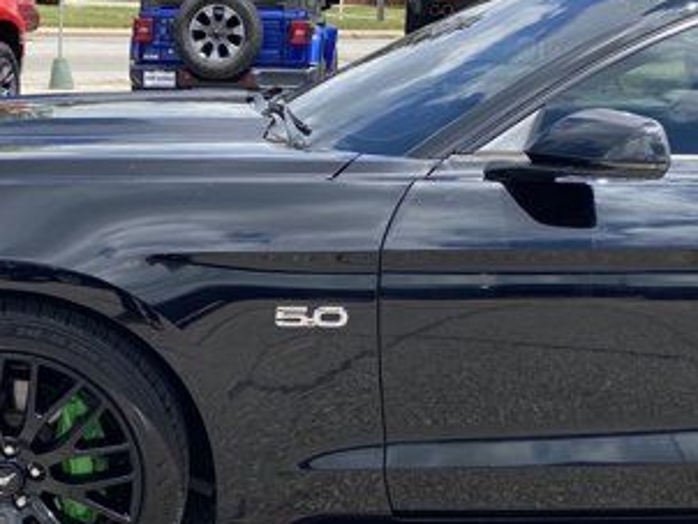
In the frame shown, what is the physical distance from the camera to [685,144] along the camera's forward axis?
2834 millimetres

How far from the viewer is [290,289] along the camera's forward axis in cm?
258

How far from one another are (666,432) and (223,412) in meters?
1.02

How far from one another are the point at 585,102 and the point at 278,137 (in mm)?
776

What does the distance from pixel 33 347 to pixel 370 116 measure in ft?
3.45

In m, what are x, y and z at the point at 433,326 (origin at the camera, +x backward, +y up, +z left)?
(-2.63, -0.14, -0.18)

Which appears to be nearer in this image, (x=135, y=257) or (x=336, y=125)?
(x=135, y=257)

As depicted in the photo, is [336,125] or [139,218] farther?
[336,125]

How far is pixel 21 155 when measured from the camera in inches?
109

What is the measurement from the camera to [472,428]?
8.88ft

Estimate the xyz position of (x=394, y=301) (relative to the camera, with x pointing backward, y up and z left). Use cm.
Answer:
(-261, -9, -10)

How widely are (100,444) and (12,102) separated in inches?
68.6

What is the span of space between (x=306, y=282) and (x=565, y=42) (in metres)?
0.90

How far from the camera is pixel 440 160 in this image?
8.96 ft

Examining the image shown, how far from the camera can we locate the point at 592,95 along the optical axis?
2.81 m

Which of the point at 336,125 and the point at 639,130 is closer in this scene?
the point at 639,130

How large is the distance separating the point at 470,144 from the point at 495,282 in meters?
0.34

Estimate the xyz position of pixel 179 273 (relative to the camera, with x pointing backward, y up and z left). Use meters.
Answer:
(-2.56, -0.03, 0.37)

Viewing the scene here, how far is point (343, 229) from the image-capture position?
2.61 metres

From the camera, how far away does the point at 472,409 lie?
2.69 metres

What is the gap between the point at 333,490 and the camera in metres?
2.67
